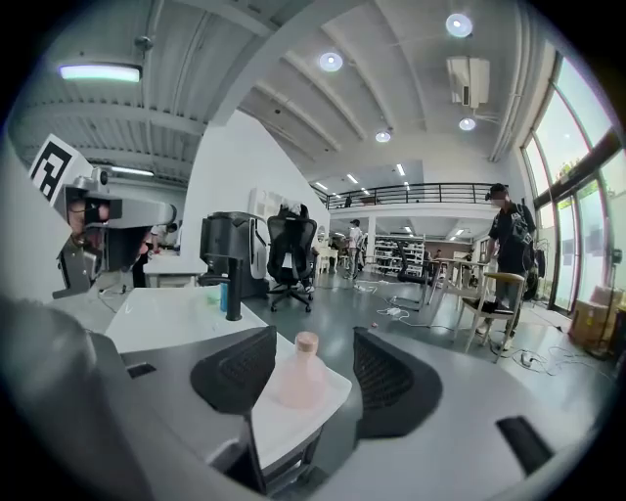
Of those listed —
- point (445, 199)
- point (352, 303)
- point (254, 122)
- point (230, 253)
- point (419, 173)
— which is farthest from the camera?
point (419, 173)

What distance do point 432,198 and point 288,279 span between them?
237.15 inches

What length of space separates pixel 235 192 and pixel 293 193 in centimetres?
155.9

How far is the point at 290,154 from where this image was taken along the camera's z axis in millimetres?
6454

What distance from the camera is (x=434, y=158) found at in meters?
4.185

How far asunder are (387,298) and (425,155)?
598.7 cm

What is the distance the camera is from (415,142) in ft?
14.613

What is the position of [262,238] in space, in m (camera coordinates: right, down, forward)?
(-0.676, -0.203, 1.883)

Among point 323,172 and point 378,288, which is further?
point 323,172

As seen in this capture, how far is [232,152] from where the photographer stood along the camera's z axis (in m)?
2.207

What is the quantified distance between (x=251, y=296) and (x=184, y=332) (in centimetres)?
168.5

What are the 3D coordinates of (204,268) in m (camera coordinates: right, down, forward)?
(-0.856, 0.117, 1.004)

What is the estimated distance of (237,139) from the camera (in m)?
2.249

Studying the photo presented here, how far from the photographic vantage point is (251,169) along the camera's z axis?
2.646 metres

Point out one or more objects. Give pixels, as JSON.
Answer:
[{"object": "bottle", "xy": [296, 382]}]

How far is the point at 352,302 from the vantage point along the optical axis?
2092 millimetres

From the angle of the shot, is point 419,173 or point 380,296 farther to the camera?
point 419,173

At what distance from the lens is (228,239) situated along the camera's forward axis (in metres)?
1.519
